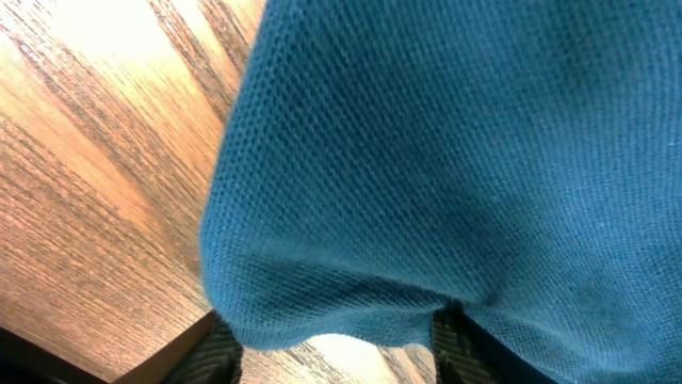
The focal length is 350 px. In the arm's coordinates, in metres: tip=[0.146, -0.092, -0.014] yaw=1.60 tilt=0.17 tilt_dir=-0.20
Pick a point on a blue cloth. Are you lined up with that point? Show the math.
Blue cloth: at (448, 160)
Where the gripper would land: (338, 311)
Gap right in the image ~ 0.020 m
Gap up in the image ~ 0.049 m
Image right, in the arm's axes = (cos(yaw), sin(yaw)) = (cos(1.60), sin(1.60)) = (-0.029, 1.000)
Image up, in the arm's axes = (-sin(yaw), cos(yaw)) = (-1.000, -0.029)
Move = gap right * image right + gap up * image up = 0.020 * (-0.029, 1.000) + 0.049 * (-1.000, -0.029) = (-0.050, 0.019) m
Target = tip + move = (0.146, -0.092) + (-0.050, 0.019) = (0.096, -0.073) m
Distance to move = sqrt((-0.050)**2 + 0.019**2) = 0.053 m
Lined up (within 0.02 m)? 0.053 >= 0.02, so no
